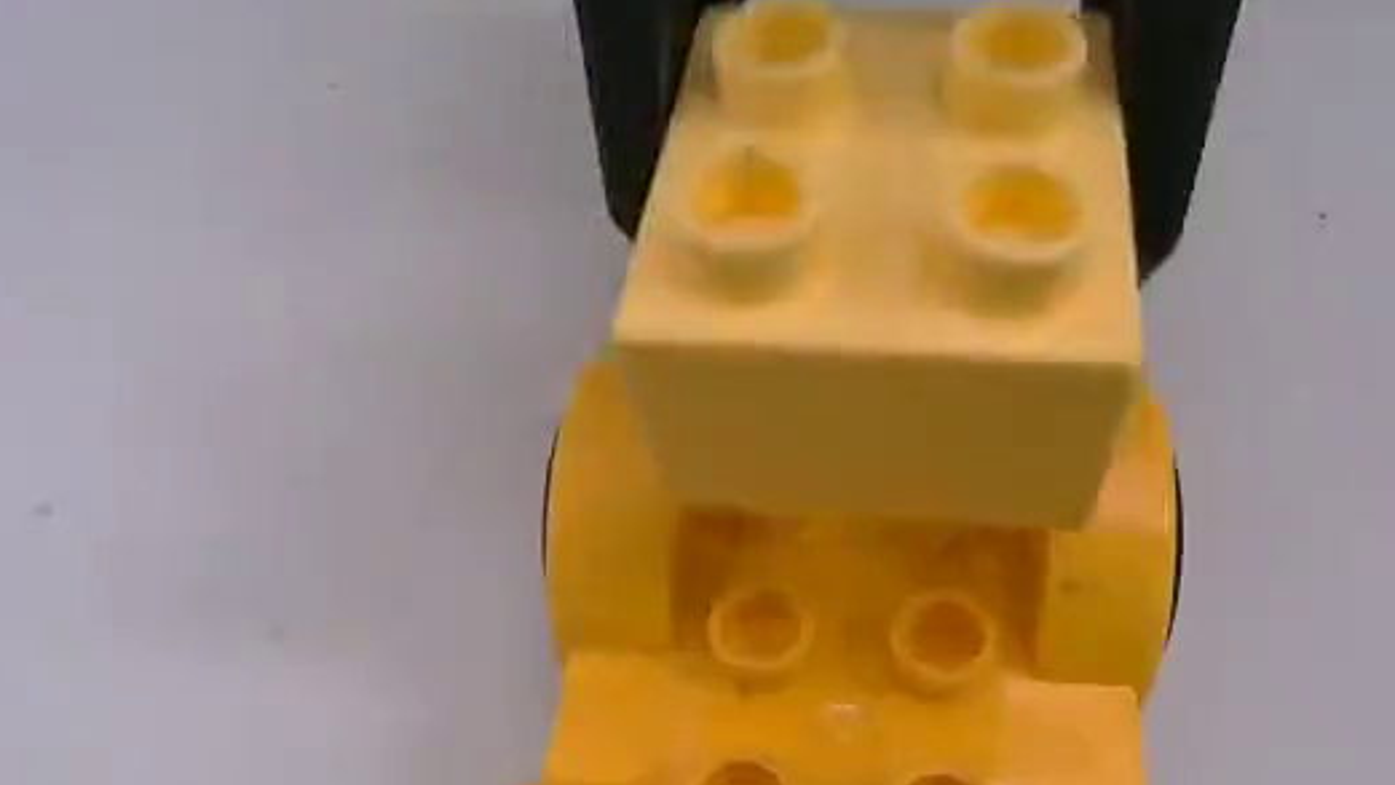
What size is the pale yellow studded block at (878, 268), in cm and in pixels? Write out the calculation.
Actual size ≈ 3.8 cm
Opposite edges: (872, 515), (885, 14)
Apparent size = √((885 - 872)² + (515 - 14)²) = 501 px
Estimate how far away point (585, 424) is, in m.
0.10
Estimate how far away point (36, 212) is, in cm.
15.5
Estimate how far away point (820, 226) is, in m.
0.07
